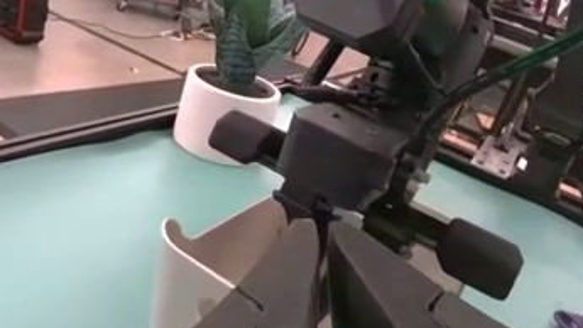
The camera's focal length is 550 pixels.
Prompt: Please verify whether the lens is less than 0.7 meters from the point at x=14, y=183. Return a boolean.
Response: True

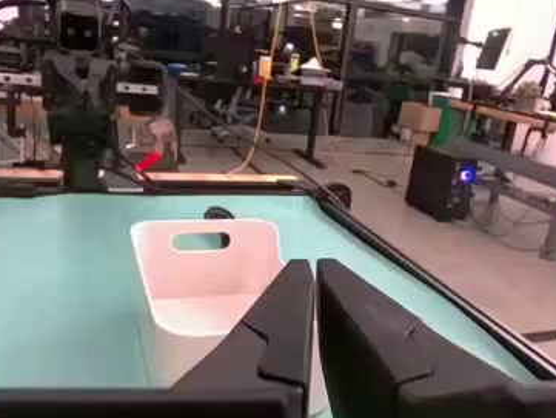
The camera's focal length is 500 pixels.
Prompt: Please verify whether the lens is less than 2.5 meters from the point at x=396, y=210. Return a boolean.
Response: False

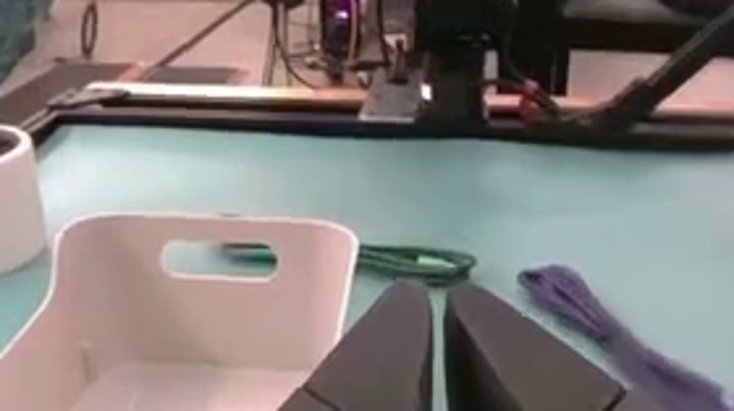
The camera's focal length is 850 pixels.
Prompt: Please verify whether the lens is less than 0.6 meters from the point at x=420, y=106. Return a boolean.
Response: False

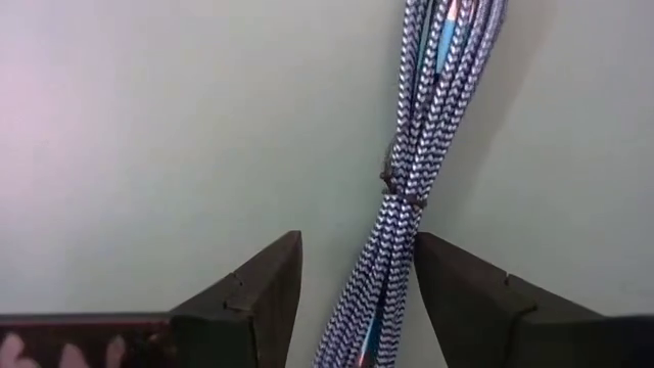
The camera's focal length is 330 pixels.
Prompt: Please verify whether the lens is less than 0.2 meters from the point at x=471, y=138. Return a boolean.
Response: True

